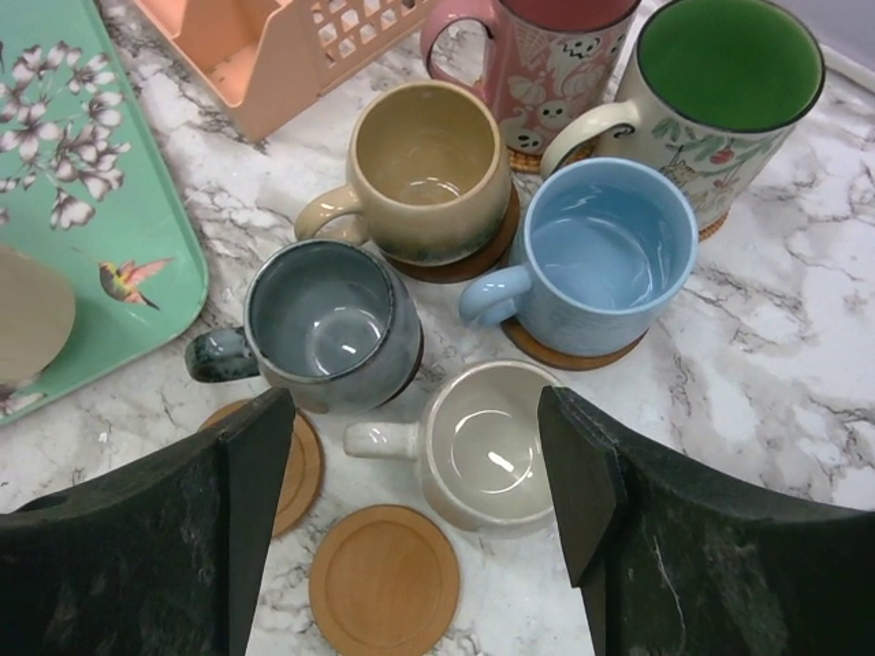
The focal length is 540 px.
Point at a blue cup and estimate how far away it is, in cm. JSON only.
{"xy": [603, 252], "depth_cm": 36.3}
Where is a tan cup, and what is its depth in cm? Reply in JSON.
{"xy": [427, 190], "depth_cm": 38.1}
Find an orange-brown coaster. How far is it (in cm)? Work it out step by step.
Location: (384, 573)
Opposite edges: (309, 580), (460, 580)
Size in pixels = 460 - 309 = 151 px
Physical size ≈ 9.0 cm
Depth = focal length * physical size / size in pixels = 540 * 9.0 / 151 = 32.2 cm
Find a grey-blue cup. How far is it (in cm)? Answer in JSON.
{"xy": [330, 331], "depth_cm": 35.6}
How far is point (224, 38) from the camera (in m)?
0.423
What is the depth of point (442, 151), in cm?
35.7
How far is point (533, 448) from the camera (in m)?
0.343
